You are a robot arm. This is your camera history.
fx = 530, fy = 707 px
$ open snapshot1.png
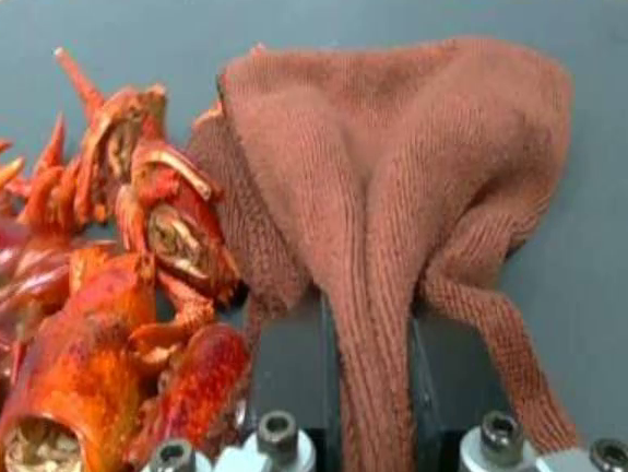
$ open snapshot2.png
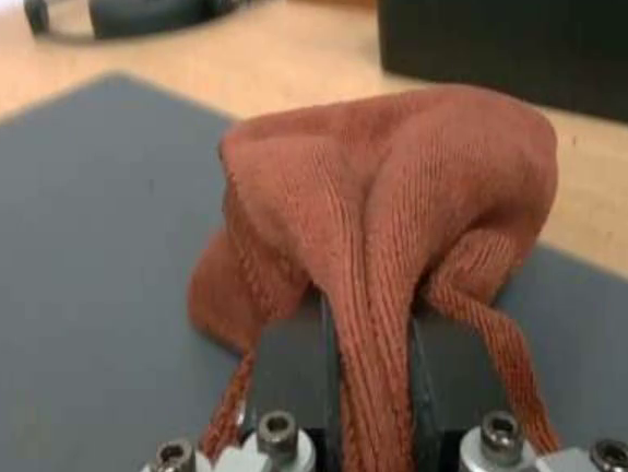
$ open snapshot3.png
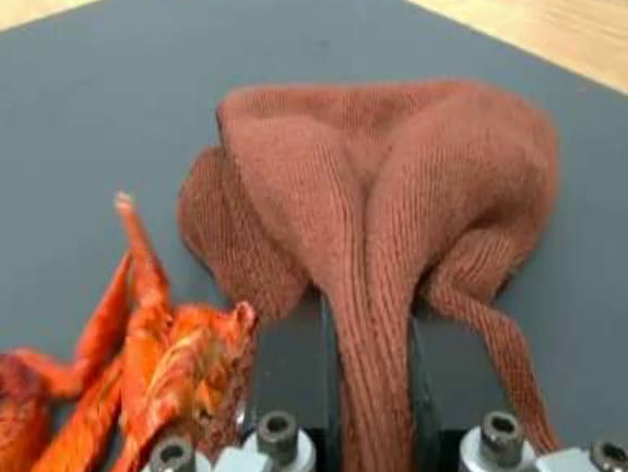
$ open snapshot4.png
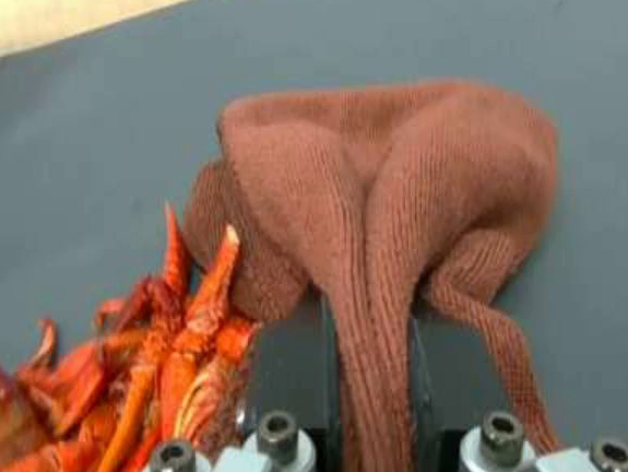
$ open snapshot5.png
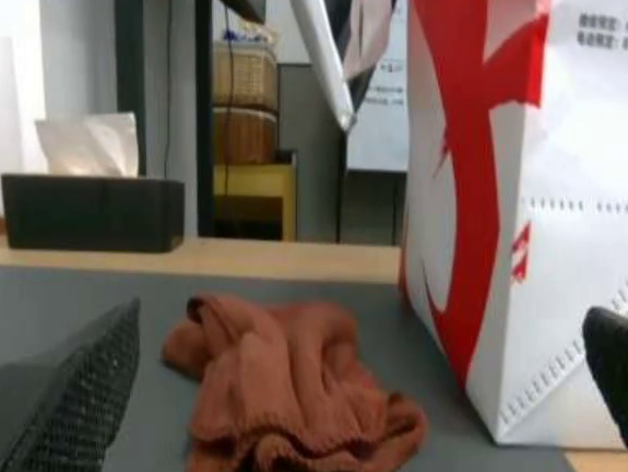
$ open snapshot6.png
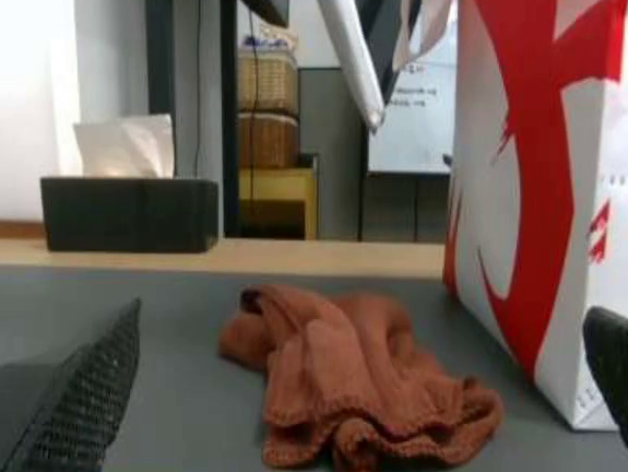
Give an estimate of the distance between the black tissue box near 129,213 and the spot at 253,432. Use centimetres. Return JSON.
{"estimate_cm": 56.7}
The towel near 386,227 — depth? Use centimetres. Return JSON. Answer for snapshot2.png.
{"estimate_cm": 13.3}
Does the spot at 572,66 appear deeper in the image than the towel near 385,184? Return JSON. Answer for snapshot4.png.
{"estimate": true}
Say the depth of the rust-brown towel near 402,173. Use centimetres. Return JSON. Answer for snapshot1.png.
{"estimate_cm": 14.2}
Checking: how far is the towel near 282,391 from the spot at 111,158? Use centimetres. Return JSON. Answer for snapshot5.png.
{"estimate_cm": 63.3}
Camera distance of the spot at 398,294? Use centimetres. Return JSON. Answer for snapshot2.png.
{"estimate_cm": 12.0}
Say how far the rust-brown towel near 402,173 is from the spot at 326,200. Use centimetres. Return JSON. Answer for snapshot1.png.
{"estimate_cm": 2.1}
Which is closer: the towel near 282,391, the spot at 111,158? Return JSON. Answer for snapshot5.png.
{"estimate": "towel near 282,391"}
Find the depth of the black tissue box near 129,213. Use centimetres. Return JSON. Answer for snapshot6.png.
{"estimate_cm": 79.1}
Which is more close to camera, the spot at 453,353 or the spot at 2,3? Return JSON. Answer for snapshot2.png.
{"estimate": "spot at 453,353"}
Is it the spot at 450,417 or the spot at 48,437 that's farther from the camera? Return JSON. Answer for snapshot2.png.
{"estimate": "spot at 48,437"}
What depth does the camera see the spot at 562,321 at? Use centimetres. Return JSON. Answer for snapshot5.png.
{"estimate_cm": 28.1}
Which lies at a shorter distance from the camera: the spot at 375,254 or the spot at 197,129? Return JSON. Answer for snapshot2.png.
{"estimate": "spot at 375,254"}
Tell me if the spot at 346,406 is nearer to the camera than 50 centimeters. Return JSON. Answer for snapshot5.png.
{"estimate": true}
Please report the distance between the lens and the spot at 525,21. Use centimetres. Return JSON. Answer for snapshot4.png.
{"estimate_cm": 33.5}
